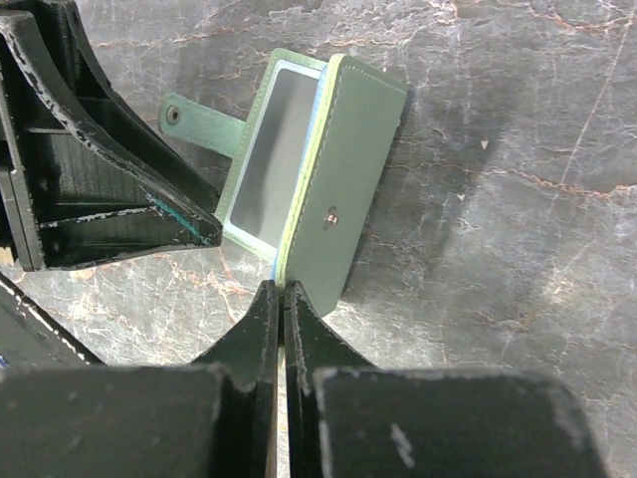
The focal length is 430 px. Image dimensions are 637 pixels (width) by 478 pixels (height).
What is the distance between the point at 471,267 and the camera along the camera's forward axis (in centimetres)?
19.1

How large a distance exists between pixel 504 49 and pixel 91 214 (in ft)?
0.614

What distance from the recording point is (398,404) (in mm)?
33

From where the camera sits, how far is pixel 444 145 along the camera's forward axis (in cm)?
19.4

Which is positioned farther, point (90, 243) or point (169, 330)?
point (169, 330)

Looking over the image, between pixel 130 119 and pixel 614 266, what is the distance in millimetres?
218

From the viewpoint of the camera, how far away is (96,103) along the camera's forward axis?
194 millimetres

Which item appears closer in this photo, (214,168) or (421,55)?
(421,55)

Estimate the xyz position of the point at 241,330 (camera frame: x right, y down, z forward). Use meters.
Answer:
(-0.018, 0.021, 0.097)

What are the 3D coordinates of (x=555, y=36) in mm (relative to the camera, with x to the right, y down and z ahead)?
(93, -80, 176)

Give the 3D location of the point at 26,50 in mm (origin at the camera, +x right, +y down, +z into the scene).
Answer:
(-97, -63, 135)

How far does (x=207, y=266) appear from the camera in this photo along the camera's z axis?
0.249 metres

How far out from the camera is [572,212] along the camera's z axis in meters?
0.175

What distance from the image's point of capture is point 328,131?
131 mm

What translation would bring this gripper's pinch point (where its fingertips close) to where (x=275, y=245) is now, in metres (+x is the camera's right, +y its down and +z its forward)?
(-0.011, -0.014, 0.076)

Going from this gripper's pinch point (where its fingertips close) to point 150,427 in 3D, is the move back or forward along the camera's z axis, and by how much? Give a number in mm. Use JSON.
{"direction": "back", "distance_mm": 119}

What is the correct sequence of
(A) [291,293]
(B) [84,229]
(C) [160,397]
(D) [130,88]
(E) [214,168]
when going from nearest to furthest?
(C) [160,397], (A) [291,293], (B) [84,229], (E) [214,168], (D) [130,88]

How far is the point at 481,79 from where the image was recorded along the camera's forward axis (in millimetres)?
187

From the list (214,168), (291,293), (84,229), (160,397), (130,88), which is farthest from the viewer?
(130,88)

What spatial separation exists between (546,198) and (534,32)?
6.7 cm

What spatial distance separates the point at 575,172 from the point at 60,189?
0.682 ft

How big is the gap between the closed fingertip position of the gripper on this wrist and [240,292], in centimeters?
9.7

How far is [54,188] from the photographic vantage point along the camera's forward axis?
0.560 feet

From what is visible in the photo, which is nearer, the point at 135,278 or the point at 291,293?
the point at 291,293

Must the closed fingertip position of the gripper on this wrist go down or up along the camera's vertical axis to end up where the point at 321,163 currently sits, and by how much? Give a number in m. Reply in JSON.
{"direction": "up", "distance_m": 0.040}

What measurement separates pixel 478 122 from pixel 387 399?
178mm

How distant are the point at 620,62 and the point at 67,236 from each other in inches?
9.17
